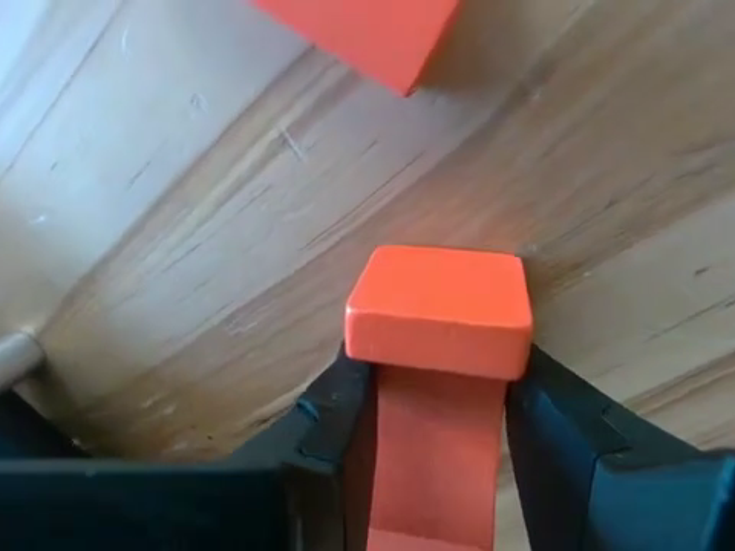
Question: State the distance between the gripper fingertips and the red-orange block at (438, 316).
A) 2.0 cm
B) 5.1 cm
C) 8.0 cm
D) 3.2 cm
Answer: D)

